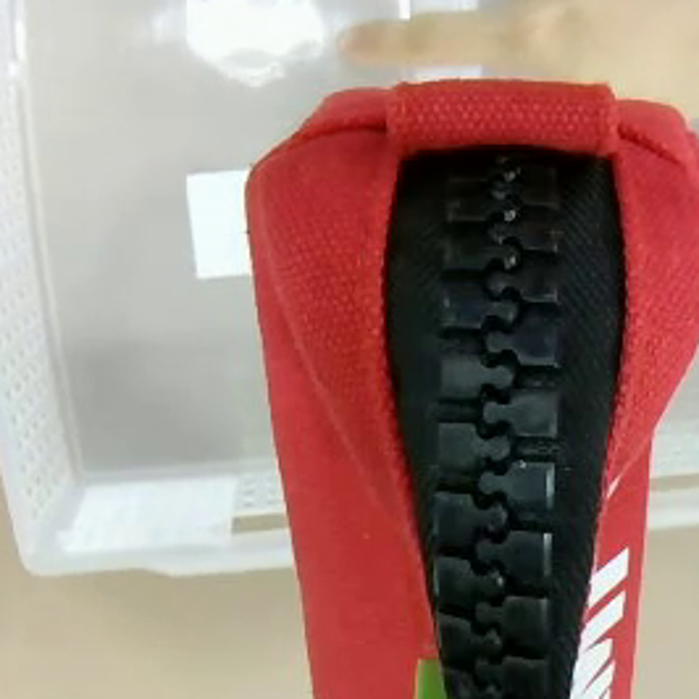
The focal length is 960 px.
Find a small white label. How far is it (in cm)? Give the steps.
Location: (214, 190)
Endpoints: (216, 172), (219, 278)
Apparent size = sqrt((219 - 216)**2 + (278 - 172)**2) = 106 px
Actual size ~ 5.1 cm
Distance from the camera = focal length * actual size / apparent size = 960 * 5.1 / 106 = 46.2 cm
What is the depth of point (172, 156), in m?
0.419
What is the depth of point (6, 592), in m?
0.491
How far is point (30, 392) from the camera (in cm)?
41.3
